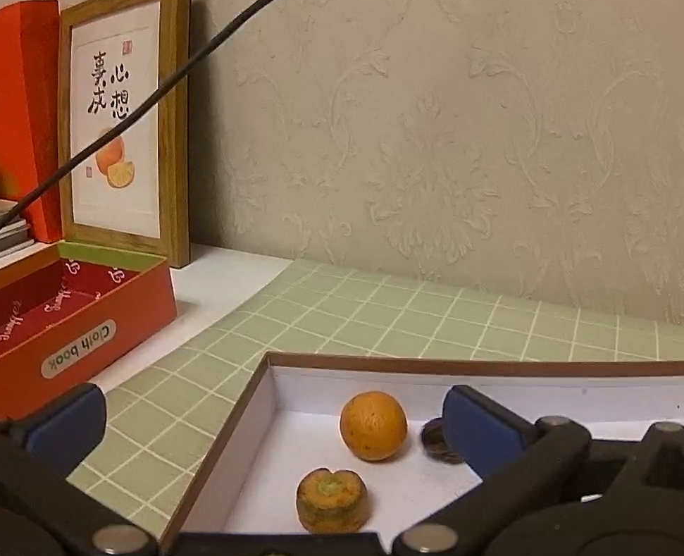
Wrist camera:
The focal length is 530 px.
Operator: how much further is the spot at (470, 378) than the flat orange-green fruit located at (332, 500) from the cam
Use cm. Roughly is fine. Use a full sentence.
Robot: Taking the flat orange-green fruit located at (332, 500) as the reference, the spot at (470, 378) is farther away by 7 cm.
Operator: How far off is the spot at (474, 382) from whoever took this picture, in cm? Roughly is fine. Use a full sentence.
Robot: Seen from the camera, the spot at (474, 382) lies at a depth of 31 cm.
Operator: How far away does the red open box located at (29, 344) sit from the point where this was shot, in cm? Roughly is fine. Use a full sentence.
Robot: The distance from the camera to the red open box located at (29, 344) comes out to 32 cm.
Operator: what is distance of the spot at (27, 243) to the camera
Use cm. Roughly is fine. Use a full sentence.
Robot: The distance between the lens and the spot at (27, 243) is 68 cm.
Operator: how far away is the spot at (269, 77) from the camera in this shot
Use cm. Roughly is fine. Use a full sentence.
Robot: Relative to the camera, the spot at (269, 77) sits at a depth of 54 cm.
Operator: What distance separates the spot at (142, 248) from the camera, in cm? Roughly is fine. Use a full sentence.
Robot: Seen from the camera, the spot at (142, 248) lies at a depth of 61 cm.
